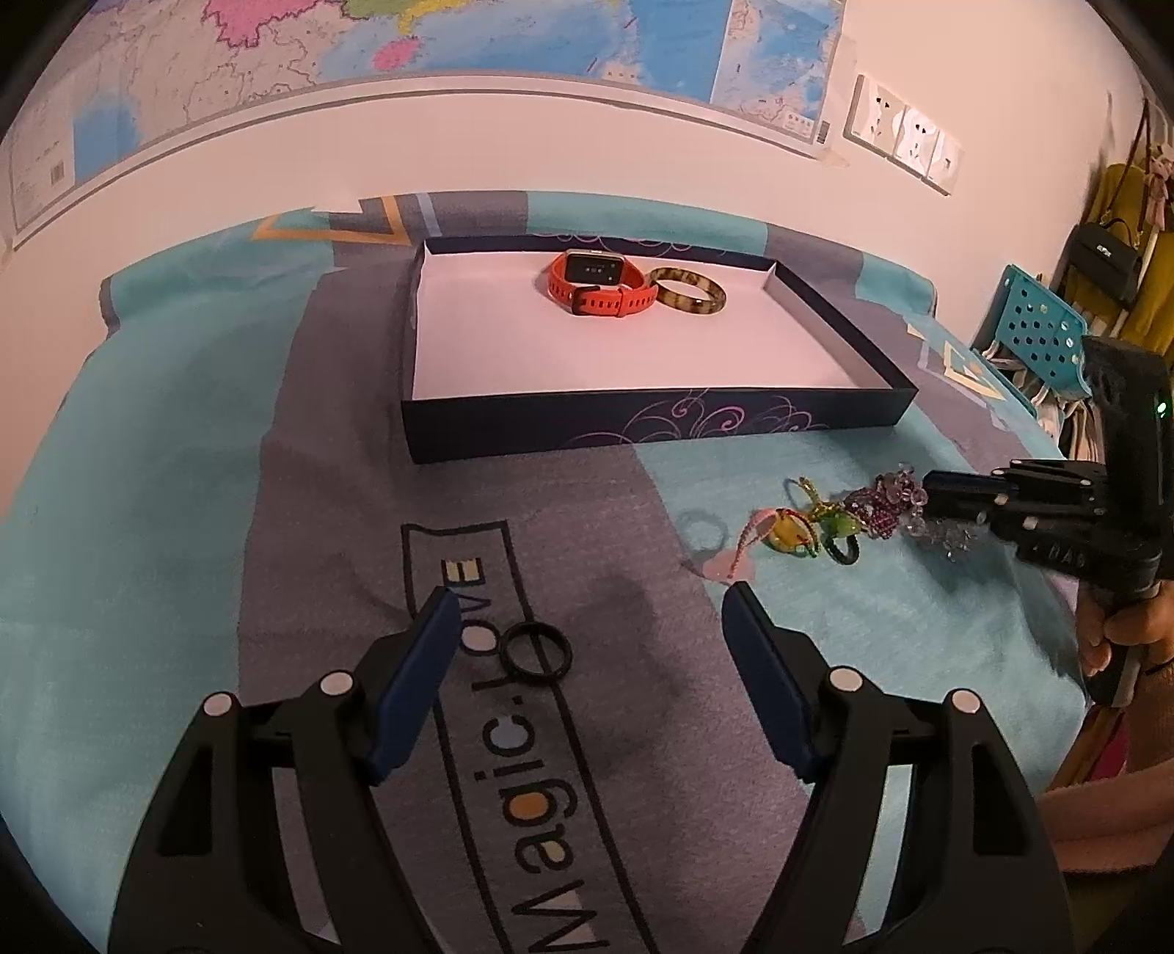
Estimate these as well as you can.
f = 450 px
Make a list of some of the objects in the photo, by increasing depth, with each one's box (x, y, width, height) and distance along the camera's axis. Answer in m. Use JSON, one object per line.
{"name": "black hair tie", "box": [499, 621, 74, 64], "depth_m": 0.137}
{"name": "shallow rectangular box", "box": [401, 237, 515, 227], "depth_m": 0.221}
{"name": "brown striped bracelet", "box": [648, 267, 78, 48], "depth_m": 0.300}
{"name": "red smartwatch", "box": [547, 252, 112, 66], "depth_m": 0.303}

